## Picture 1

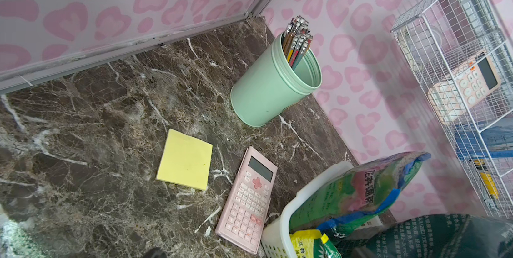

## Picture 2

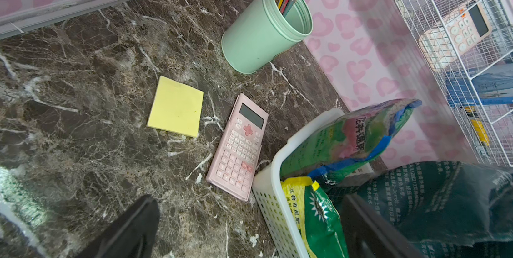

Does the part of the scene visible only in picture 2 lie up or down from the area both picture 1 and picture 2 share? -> down
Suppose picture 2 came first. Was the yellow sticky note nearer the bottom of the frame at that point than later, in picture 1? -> no
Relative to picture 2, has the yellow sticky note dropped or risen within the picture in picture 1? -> dropped
